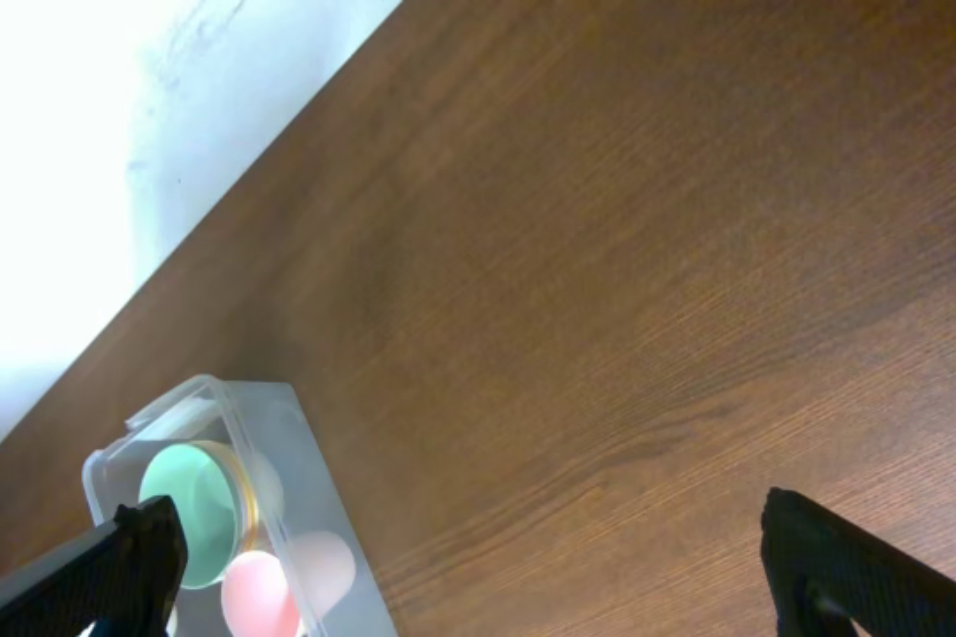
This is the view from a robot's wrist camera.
The container at pixel (245, 416) sideways from the fingers: how far, in mm? Answer in JSON. Count right as positive. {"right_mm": -171}
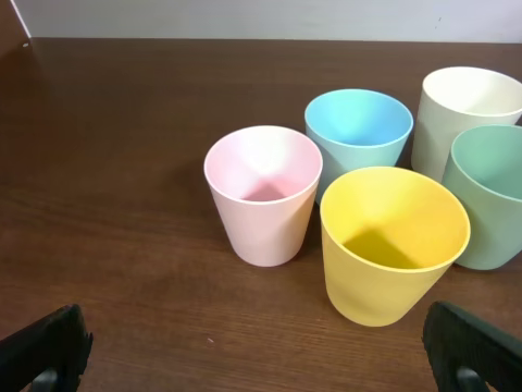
The pale yellow-green cup at pixel (395, 219) sideways from the fingers: how far, in mm? Answer in JSON. Count right as positive. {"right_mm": 89}
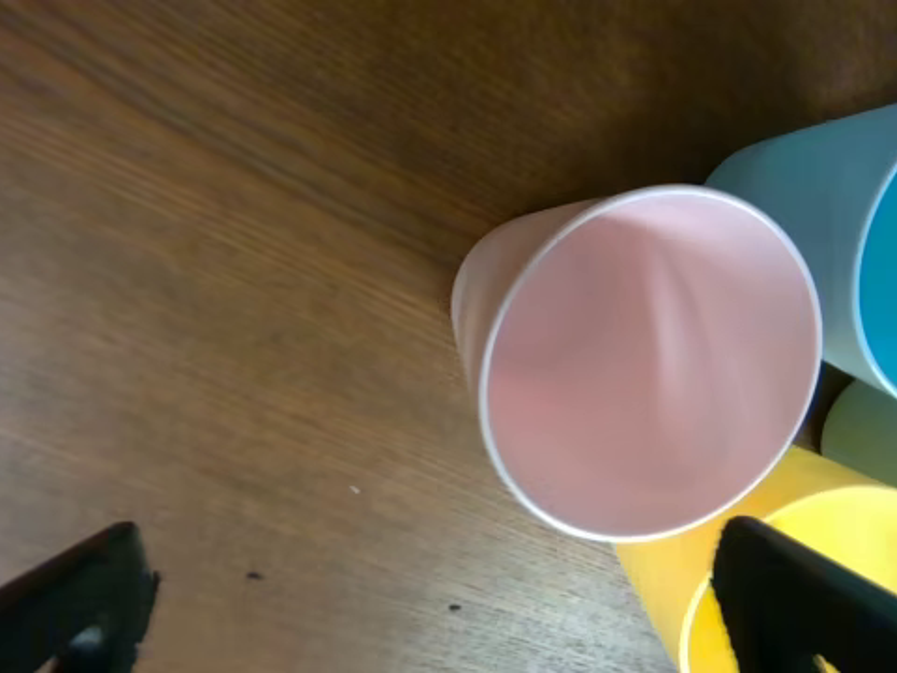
The pink cup at pixel (638, 307) sideways from the fingers: how far, in mm? Answer in JSON. Positive means right. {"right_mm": 62}
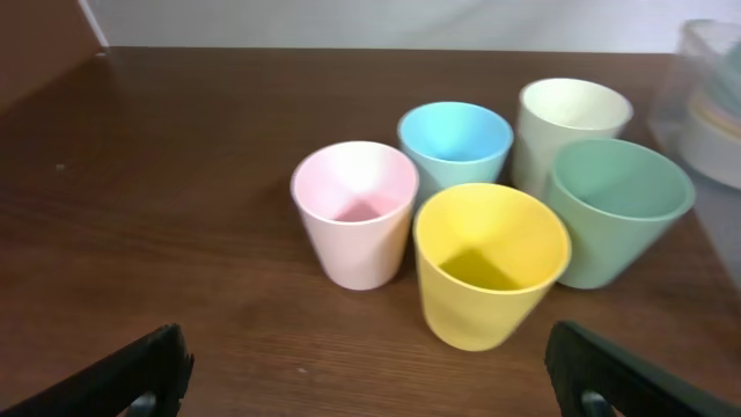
The blue cup at pixel (454, 133) sideways from the fingers: how far, in mm? Answer in JSON. Use signs: + is right. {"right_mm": 65}
